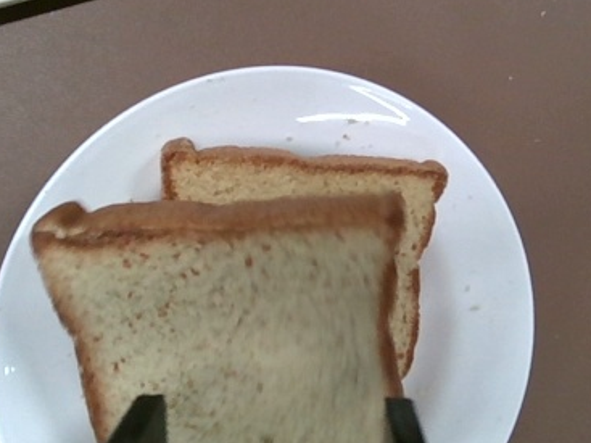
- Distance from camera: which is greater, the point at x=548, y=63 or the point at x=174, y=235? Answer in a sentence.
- Depth comparison of the point at x=548, y=63 and the point at x=174, y=235: the farther is the point at x=548, y=63.
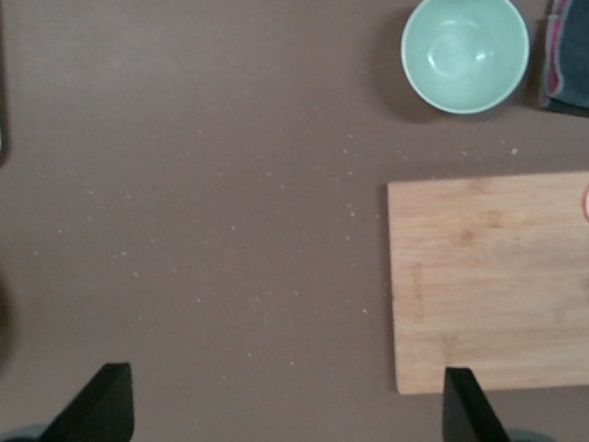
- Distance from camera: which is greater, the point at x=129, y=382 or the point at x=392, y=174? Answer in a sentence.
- Depth comparison of the point at x=129, y=382 and the point at x=392, y=174: the farther is the point at x=392, y=174.
